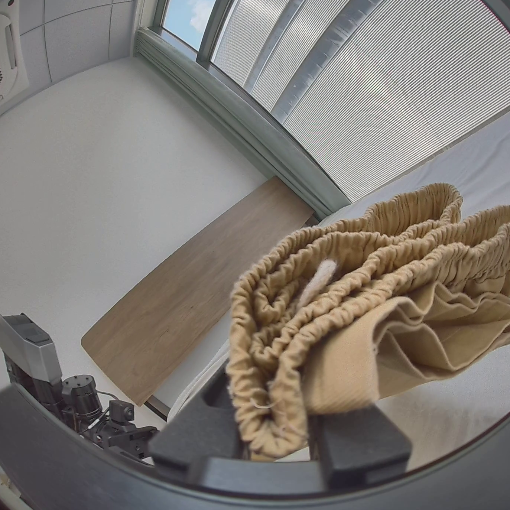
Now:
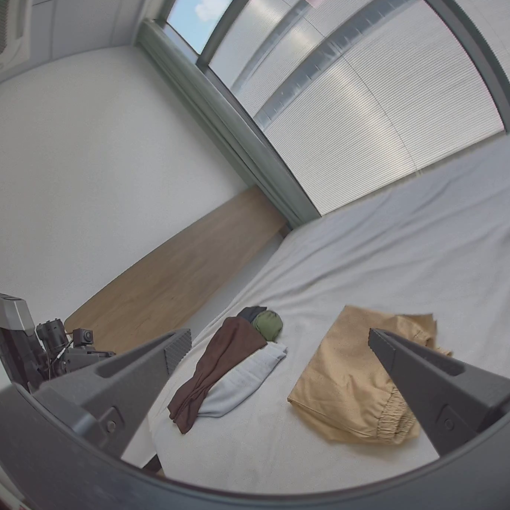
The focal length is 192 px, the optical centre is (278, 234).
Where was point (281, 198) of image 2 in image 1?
[305, 190]
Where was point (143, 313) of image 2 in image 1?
[161, 324]
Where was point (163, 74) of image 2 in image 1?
[168, 78]
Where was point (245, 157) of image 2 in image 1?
[262, 150]
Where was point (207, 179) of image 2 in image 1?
[224, 178]
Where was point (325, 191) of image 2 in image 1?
[352, 178]
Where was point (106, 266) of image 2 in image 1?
[121, 276]
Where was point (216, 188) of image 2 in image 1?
[233, 185]
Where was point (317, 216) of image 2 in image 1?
[348, 203]
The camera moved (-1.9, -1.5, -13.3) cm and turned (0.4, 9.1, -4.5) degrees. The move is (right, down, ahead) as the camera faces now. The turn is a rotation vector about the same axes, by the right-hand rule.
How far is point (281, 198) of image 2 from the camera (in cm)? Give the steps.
Match in image 1: (305, 190)
Lens distortion: small
With the camera's turn undone = (305, 190) rotated by (-0.4, -9.1, 4.5) degrees = (278, 193)
Shift in y = 193 − 198 = -5 px, too small to triangulate
Depth by eye ≈ 143.7 cm
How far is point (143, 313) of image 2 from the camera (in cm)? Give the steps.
Match in image 1: (161, 324)
Lens distortion: too large to triangulate
Depth by eye ≈ 77.5 cm
